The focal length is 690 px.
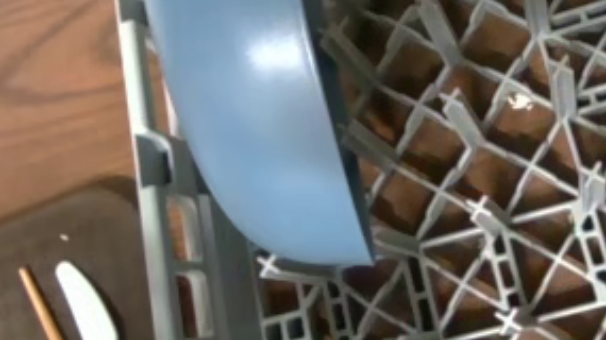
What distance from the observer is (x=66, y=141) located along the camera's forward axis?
0.520 m

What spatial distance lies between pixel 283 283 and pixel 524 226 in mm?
147

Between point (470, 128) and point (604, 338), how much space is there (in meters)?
0.132

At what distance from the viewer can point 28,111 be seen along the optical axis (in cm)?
54.0

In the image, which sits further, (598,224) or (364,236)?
(598,224)

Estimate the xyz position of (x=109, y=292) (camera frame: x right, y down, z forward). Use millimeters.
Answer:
(-121, 79, 478)

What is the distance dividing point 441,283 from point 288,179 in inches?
7.82

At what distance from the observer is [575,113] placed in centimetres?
36.7

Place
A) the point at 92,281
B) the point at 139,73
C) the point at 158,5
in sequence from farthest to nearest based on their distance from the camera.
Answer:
1. the point at 92,281
2. the point at 139,73
3. the point at 158,5

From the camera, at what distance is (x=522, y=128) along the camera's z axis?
1.262 ft

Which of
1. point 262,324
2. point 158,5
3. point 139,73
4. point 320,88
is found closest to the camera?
point 320,88

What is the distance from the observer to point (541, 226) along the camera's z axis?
1.207 ft

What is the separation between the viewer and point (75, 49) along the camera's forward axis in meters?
0.535

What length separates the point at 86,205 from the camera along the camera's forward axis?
495 mm

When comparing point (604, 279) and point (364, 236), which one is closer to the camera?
point (364, 236)

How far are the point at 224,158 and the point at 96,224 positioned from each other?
294 mm

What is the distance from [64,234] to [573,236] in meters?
0.334

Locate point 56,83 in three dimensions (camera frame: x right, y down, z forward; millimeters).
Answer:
(-173, -63, 536)

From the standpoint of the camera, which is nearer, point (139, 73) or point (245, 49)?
point (245, 49)

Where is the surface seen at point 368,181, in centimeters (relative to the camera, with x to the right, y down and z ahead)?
(4.1, 0.7, 41.8)

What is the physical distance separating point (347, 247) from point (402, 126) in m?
0.189

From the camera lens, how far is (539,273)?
0.363 m

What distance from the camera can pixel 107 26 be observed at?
20.84 inches
